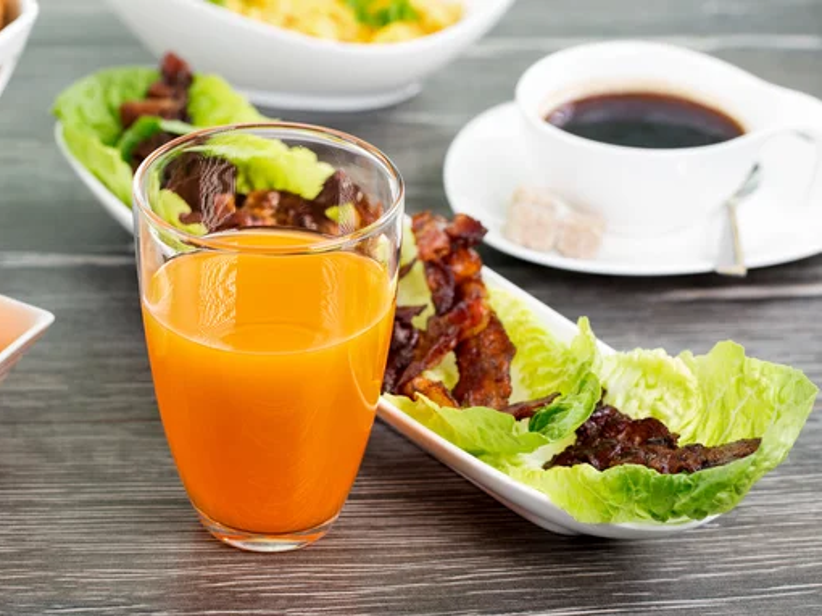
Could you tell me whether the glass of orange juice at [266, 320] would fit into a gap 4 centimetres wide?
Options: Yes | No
No
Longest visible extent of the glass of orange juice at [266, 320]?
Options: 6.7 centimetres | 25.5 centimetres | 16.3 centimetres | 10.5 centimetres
10.5 centimetres
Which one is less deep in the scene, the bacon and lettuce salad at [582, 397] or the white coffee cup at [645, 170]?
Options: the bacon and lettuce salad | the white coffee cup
the bacon and lettuce salad
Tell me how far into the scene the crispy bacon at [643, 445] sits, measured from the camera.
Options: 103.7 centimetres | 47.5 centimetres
47.5 centimetres
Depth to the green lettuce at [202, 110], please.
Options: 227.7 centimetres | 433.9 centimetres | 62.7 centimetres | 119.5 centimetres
62.7 centimetres
